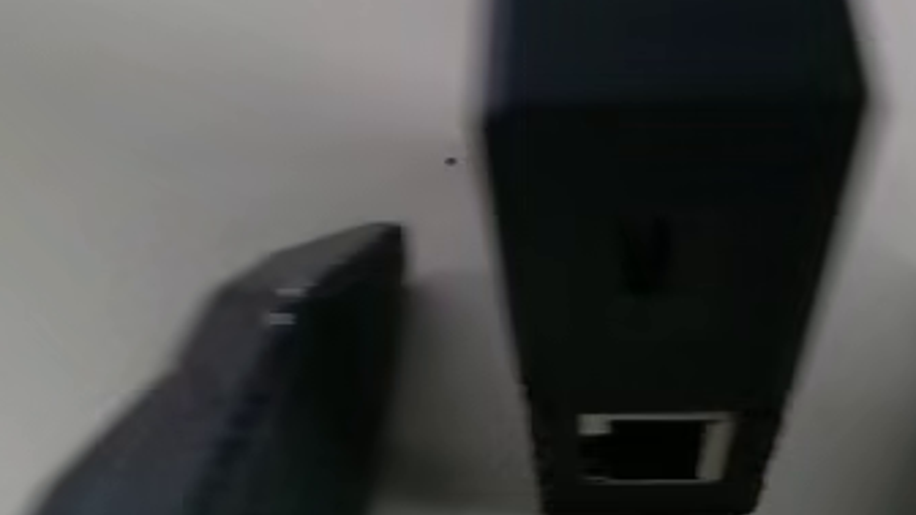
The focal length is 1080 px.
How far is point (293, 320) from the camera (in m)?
0.07
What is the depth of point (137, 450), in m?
0.06
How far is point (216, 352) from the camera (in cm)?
7.0
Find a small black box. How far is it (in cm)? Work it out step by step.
Position in the image: (658, 107)
Opposite edges: (483, 66), (862, 66)
Size in pixels = 862 - 483 = 379 px
True size ~ 2.0 cm
Distance = focal length * true size / size in pixels = 1080 * 2.0 / 379 = 5.7 cm
